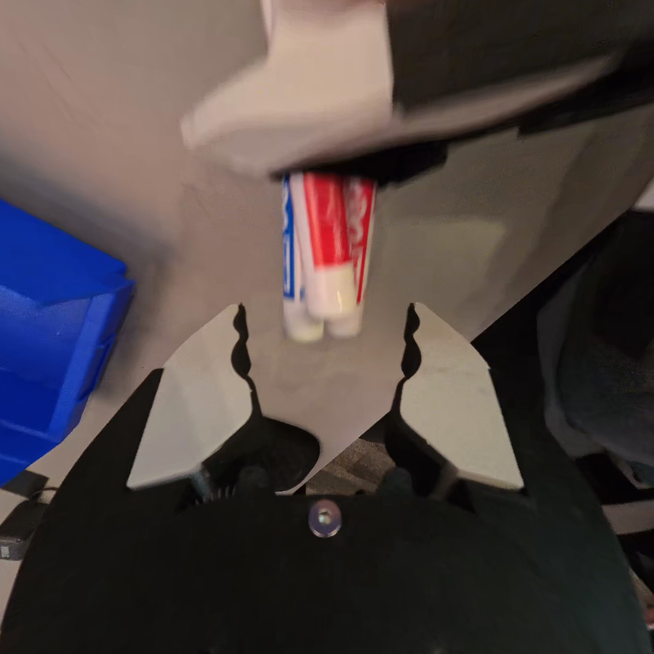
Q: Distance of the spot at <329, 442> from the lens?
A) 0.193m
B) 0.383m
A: B)
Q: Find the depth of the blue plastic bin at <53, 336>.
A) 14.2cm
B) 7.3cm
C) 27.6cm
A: C)
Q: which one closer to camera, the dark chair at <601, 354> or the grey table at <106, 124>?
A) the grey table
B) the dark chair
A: A)
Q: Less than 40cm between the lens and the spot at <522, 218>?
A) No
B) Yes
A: B)
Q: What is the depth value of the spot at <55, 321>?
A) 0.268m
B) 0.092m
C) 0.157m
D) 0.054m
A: A)
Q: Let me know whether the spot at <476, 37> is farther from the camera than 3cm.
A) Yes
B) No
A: A)
